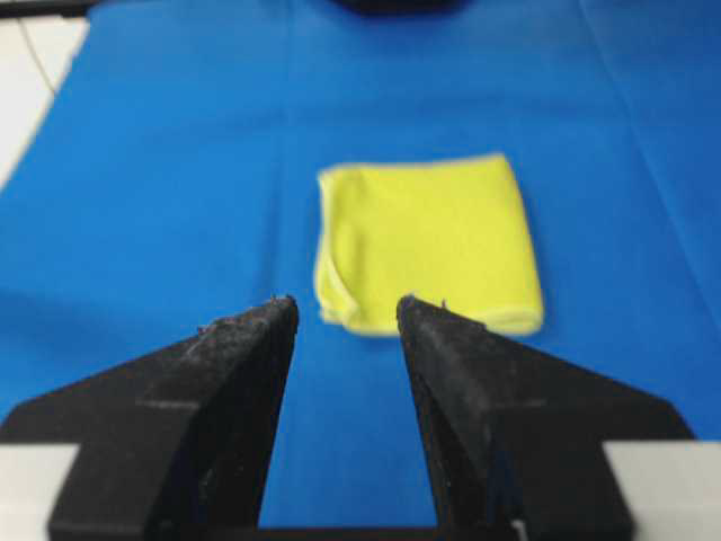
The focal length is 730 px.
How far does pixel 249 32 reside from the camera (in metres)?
0.751

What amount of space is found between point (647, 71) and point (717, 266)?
246 millimetres

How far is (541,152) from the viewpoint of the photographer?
0.585 meters

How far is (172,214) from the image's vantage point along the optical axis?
0.557 meters

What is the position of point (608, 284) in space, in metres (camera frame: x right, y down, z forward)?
(0.166, 0.002, 0.481)

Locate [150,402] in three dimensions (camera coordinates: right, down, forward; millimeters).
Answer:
(-25, 15, 89)

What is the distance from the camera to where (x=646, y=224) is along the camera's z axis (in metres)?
0.520

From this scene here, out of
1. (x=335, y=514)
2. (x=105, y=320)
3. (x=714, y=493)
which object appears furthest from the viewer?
(x=105, y=320)

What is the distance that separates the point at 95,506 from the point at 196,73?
675 millimetres

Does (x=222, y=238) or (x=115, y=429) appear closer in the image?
(x=115, y=429)

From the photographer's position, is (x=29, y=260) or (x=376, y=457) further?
(x=29, y=260)

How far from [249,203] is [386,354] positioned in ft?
0.596

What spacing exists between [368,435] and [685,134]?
1.227 feet

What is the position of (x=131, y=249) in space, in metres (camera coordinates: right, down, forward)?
(-0.164, -0.023, 0.533)

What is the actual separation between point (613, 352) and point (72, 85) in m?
0.547

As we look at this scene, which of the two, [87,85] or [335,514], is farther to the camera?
[87,85]

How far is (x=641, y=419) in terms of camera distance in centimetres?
8.1

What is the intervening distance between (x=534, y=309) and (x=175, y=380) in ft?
1.217

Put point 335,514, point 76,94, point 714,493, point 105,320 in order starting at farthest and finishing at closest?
point 76,94 → point 105,320 → point 335,514 → point 714,493

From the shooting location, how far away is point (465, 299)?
460 mm

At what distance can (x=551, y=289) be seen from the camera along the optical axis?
48.1 cm

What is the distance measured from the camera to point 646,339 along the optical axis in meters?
0.448

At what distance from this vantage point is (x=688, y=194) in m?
0.539
